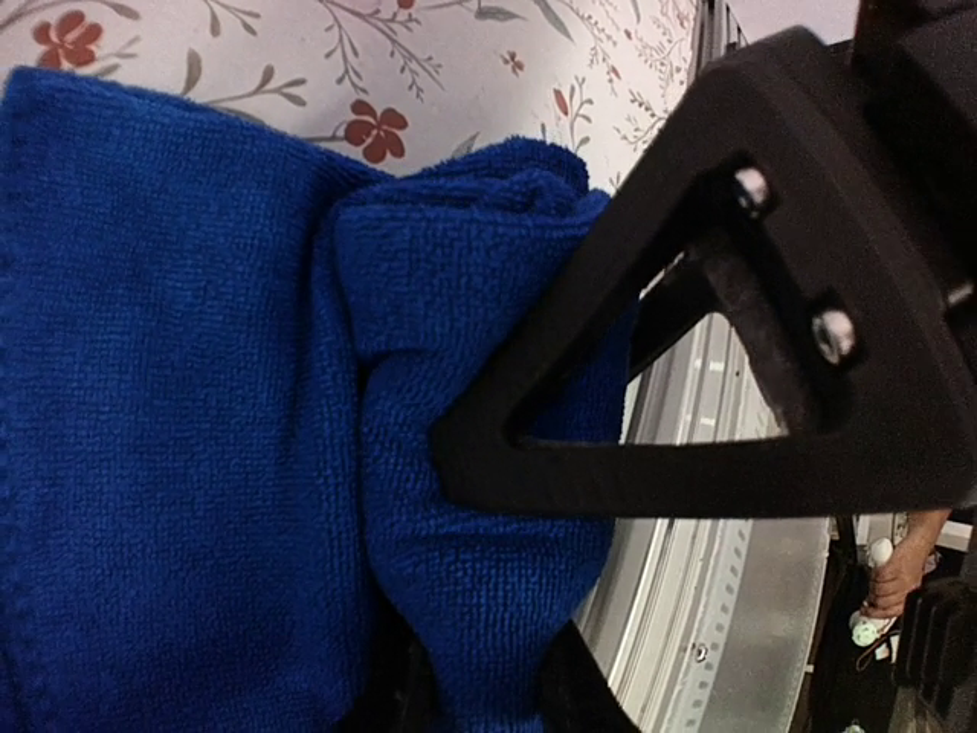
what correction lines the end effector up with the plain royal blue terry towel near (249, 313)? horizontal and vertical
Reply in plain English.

1.6 inches to the left and 2.3 inches up should do it.

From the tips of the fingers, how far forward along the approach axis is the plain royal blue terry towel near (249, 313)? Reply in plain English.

0.6 inches from the fingertips.

